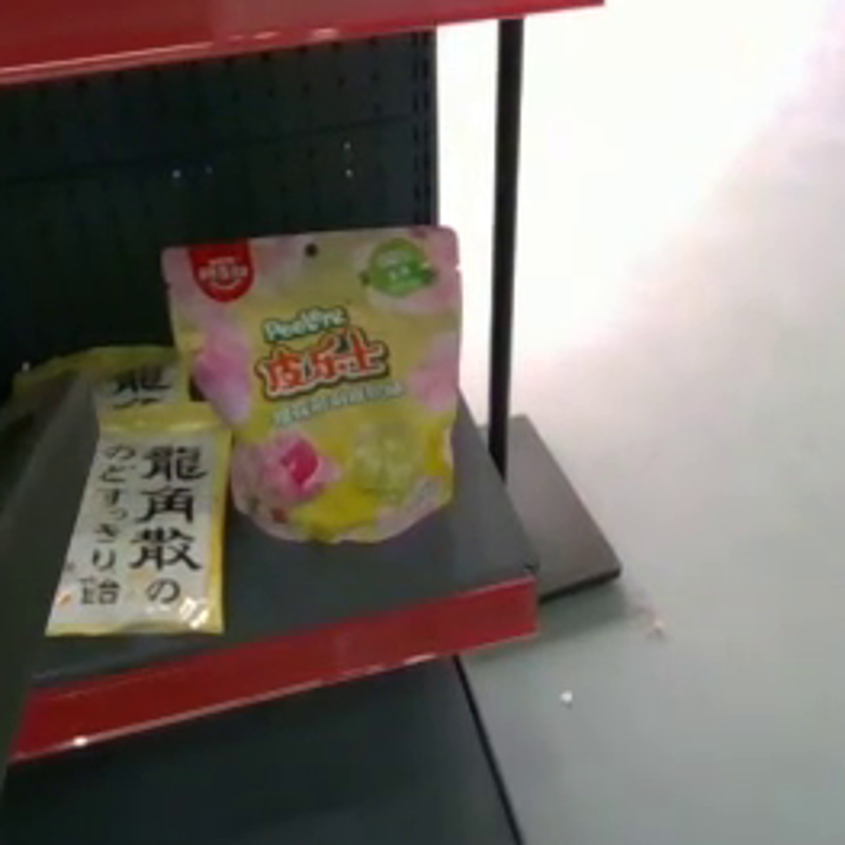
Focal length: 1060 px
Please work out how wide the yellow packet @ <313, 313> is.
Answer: 6.1 inches.
